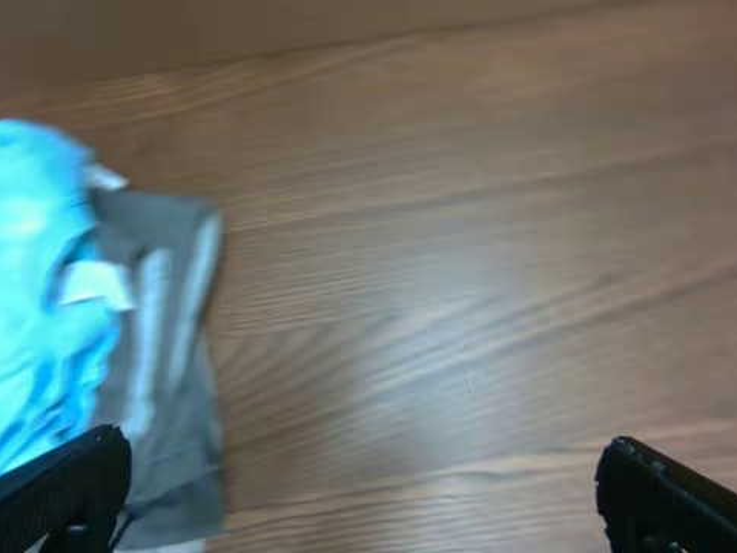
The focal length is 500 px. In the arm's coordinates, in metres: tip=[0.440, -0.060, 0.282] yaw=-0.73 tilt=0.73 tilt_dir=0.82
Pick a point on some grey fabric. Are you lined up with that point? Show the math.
Grey fabric: pixel (158, 229)
Going straight down, the gripper lands at: (359, 427)
Gap right in the picture ≈ -0.130 m
Gap up in the picture ≈ 0.121 m
Picture right, in the arm's axes = (cos(yaw), sin(yaw)) = (cos(-0.73), sin(-0.73)) = (0.745, -0.667)
Picture up, in the arm's axes = (-sin(yaw), cos(yaw)) = (0.667, 0.745)
Move = gap right × picture right + gap up × picture up = -0.130 × (0.745, -0.667) + 0.121 × (0.667, 0.745) = (-0.016, 0.177) m
Goal = tip + move = (0.440, -0.060) + (-0.016, 0.177) = (0.424, 0.117) m
Length of the move = √((-0.016)² + 0.177²) = 0.178 m
Lined up (within 0.02 m)? 0.178 ≥ 0.02, so no
